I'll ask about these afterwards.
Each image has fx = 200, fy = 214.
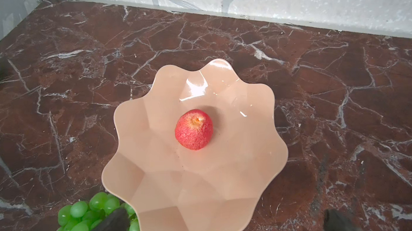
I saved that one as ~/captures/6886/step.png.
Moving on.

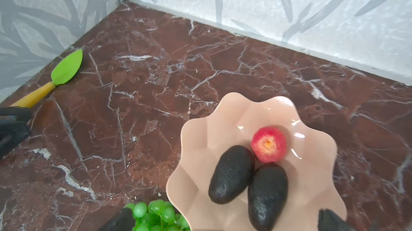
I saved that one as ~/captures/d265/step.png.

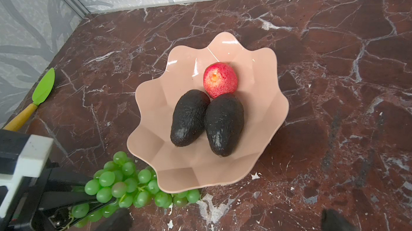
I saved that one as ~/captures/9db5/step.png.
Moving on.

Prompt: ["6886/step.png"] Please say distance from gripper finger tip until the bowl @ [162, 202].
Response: From the fingertips, the distance to the bowl @ [162, 202] comes to 20.4 cm.

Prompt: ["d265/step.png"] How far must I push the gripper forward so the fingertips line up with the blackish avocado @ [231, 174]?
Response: The forward offset of the blackish avocado @ [231, 174] from the gripper's fingertips along the approach axis is 15.8 cm.

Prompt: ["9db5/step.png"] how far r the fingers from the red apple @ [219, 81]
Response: The distance separating the red apple @ [219, 81] from the fingertips is 23.6 cm.

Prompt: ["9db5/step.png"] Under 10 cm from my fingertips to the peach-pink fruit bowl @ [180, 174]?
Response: no

